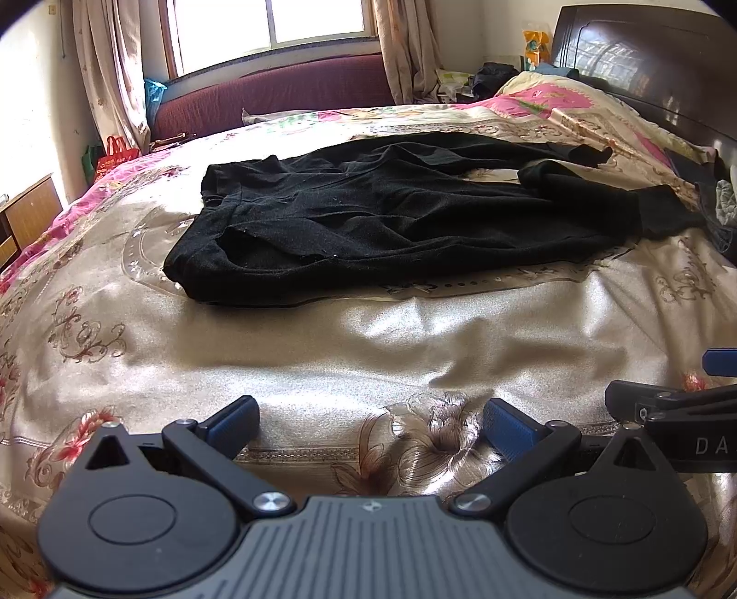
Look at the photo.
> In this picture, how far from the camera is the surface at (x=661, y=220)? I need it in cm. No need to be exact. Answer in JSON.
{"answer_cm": 35}
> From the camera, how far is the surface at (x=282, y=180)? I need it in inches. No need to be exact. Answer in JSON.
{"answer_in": 17}
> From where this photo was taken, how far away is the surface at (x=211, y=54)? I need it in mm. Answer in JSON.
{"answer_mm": 1647}
